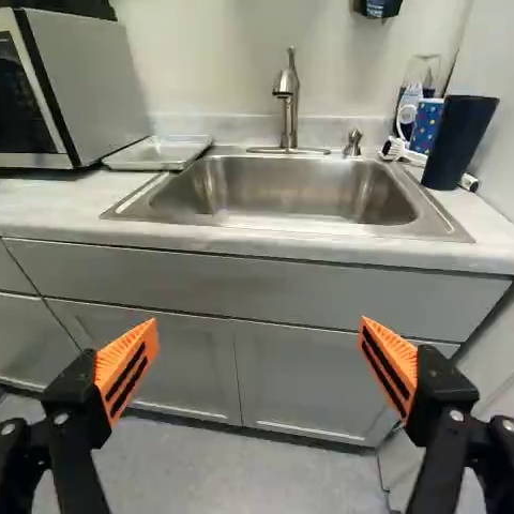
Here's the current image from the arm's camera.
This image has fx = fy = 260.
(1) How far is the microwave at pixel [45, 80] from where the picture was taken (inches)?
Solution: 19.6 inches
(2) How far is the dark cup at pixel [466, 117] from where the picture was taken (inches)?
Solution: 17.6 inches
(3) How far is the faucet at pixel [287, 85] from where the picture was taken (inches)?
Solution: 20.8 inches
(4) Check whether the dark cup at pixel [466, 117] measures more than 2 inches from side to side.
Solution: yep
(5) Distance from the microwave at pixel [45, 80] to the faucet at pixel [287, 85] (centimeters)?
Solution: 49.0 centimeters
